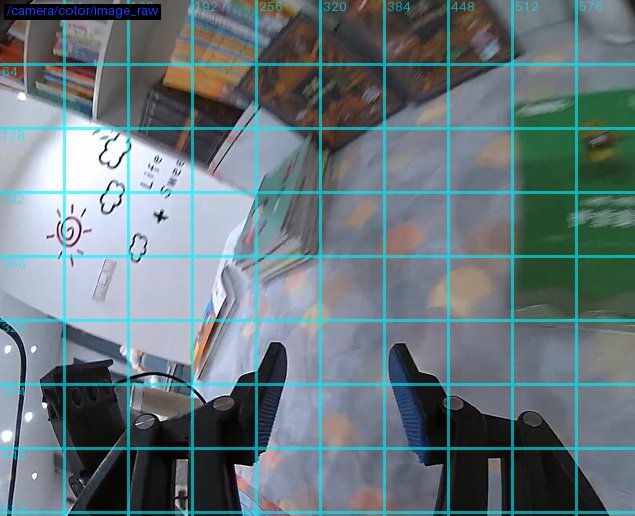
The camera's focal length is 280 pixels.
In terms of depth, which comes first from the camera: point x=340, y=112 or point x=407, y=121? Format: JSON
{"value": "point x=407, y=121"}

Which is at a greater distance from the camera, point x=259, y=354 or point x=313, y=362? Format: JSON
{"value": "point x=259, y=354"}

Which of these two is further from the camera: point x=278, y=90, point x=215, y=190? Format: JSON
{"value": "point x=215, y=190"}

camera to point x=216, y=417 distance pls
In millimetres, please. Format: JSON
{"value_mm": 66}

